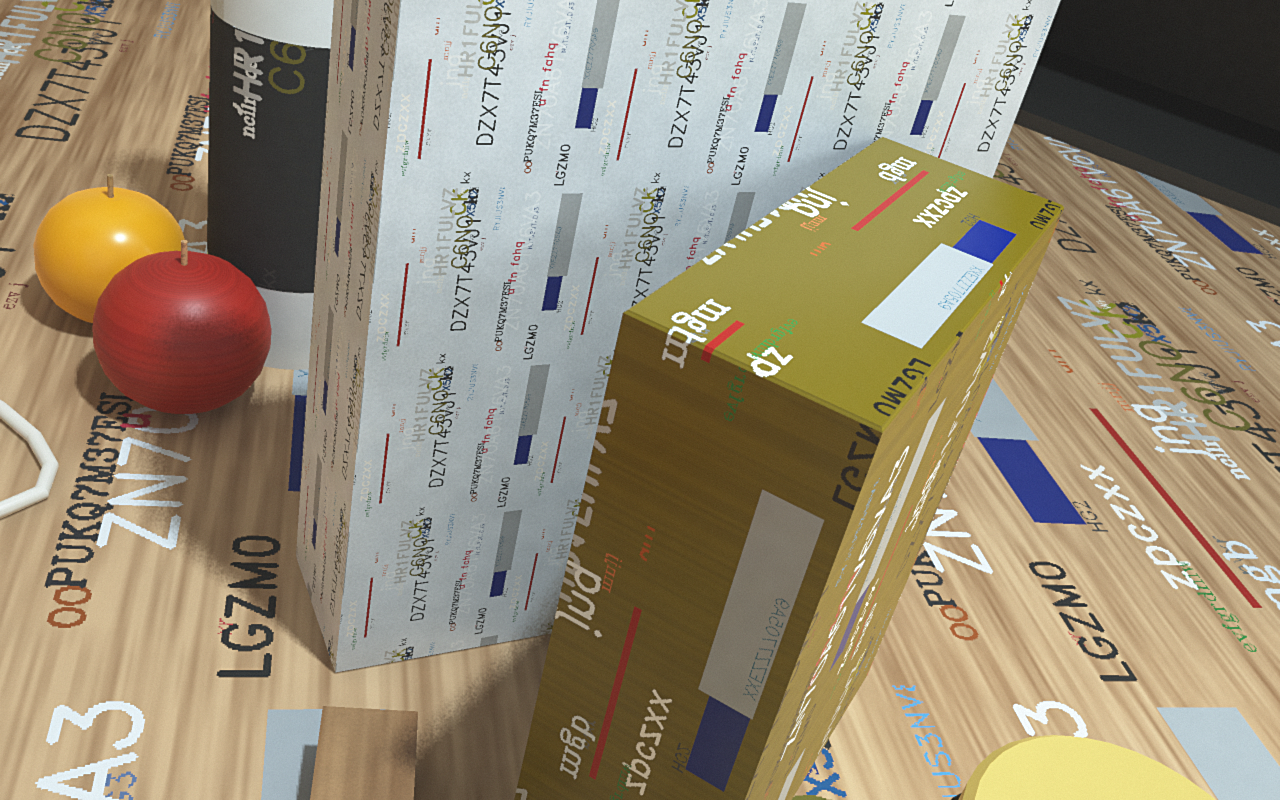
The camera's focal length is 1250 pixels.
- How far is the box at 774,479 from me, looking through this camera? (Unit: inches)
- 10.2 inches
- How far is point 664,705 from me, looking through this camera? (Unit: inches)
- 11.8 inches
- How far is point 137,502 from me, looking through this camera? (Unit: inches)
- 18.5 inches
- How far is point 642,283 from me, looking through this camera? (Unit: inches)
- 15.0 inches
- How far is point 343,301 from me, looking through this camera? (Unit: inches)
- 14.6 inches
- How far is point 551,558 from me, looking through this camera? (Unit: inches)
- 17.1 inches
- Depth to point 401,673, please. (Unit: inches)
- 16.8 inches
